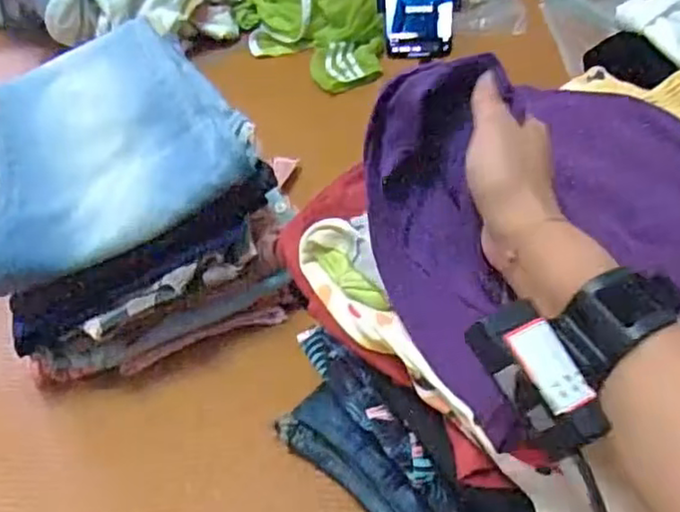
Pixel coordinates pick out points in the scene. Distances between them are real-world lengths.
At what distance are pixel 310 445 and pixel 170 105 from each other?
351 millimetres

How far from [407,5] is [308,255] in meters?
0.344

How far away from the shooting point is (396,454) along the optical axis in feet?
1.575

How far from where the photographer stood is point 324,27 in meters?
1.029

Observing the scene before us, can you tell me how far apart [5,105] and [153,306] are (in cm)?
28.4

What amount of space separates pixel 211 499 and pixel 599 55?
0.492 metres

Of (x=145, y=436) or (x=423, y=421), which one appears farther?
(x=145, y=436)

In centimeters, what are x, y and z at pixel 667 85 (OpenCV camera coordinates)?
(22.2, -11.5, 44.5)

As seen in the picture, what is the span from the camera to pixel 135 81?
0.681 m

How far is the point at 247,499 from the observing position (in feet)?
1.914

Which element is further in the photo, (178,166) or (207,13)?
(207,13)

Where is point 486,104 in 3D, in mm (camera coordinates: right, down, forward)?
(86, -89, 388)

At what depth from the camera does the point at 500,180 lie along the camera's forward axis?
1.162 feet

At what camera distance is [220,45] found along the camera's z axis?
3.611 feet

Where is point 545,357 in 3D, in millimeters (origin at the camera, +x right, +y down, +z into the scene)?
(93, 46, 302)

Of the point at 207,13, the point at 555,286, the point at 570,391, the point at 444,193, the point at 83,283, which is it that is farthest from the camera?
the point at 207,13

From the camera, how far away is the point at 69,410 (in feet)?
2.169

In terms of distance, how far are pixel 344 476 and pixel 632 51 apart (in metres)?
0.402

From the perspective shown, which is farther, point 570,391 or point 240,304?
point 240,304

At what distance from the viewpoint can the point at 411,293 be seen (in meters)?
0.422

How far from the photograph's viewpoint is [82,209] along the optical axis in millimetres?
596

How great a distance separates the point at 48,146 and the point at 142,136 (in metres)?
0.096

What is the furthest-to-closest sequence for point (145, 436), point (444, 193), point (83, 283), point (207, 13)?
point (207, 13), point (145, 436), point (83, 283), point (444, 193)
